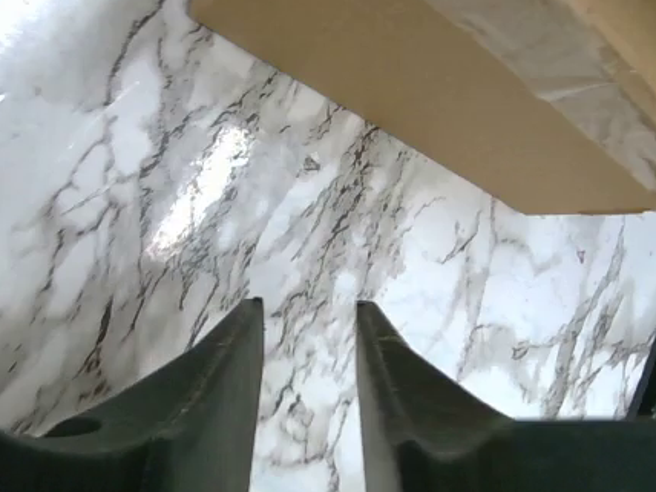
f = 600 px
<question>More than 30 cm between the camera and point 115,316? Write 1 for yes and 0 for no.</question>
<answer>0</answer>
<question>camera to point 380,402 distance pls
Measure in centimetres. No need to be exact.</question>
<answer>around 9 cm</answer>
<question>Does point 22,74 or point 360,82 sit farther from the camera?</question>
<answer>point 360,82</answer>
<question>Distance of point 296,77 from the lens in centimetres? No need to be exact.</question>
<answer>around 20 cm</answer>
<question>Range to point 357,0 in centimetres? No need to be exact.</question>
<answer>around 15 cm</answer>
<question>How far from the camera would you say point 181,172 is in centimetres? No need to be exact.</question>
<answer>around 18 cm</answer>
